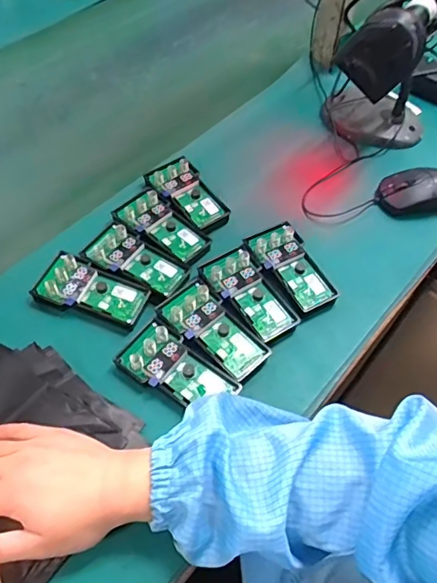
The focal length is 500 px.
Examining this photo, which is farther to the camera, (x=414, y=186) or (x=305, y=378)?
(x=414, y=186)

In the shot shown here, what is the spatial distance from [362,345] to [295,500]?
200 millimetres

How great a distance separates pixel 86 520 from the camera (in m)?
0.38

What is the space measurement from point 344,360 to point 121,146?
0.45 metres

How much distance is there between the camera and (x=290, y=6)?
1.01m

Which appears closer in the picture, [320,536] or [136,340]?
[320,536]

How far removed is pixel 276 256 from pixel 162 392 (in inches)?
7.83

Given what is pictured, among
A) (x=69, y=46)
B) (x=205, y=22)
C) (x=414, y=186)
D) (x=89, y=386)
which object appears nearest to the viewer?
(x=89, y=386)

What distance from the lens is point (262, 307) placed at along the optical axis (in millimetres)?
534

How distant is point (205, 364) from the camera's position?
49.2cm

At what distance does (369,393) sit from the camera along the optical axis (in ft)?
2.73

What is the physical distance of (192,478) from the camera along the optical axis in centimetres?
37.0

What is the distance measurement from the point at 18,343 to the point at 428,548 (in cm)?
40.1

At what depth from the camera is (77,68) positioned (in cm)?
81.5

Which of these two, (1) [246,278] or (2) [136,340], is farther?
(1) [246,278]

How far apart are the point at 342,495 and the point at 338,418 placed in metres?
0.06

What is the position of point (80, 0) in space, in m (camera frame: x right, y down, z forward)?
(-0.269, -0.566, 0.955)

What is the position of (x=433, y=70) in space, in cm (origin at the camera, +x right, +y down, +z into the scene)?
(38.1, -39.2, 87.7)

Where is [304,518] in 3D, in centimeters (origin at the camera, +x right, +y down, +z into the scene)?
(6.5, 17.4, 38.7)

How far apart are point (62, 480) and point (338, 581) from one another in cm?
29.5

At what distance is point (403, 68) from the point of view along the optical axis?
1.771 feet

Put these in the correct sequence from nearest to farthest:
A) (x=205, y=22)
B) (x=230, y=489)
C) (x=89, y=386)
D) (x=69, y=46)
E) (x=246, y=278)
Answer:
(x=230, y=489)
(x=89, y=386)
(x=246, y=278)
(x=69, y=46)
(x=205, y=22)

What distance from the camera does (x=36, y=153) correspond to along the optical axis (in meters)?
0.73
